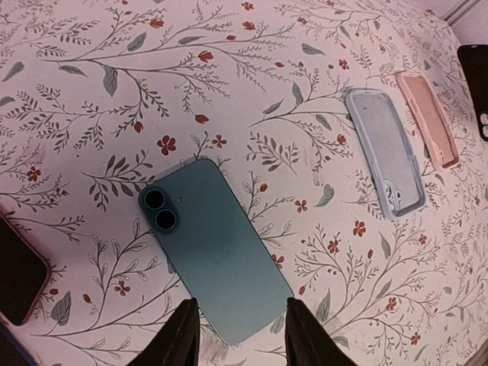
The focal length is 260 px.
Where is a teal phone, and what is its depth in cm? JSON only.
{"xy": [210, 243], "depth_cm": 19.6}
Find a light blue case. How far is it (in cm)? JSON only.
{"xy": [392, 160], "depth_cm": 26.4}
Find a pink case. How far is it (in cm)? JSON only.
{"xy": [429, 114], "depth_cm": 30.7}
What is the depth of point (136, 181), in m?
0.201
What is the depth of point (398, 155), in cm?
26.8
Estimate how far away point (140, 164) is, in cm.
20.6
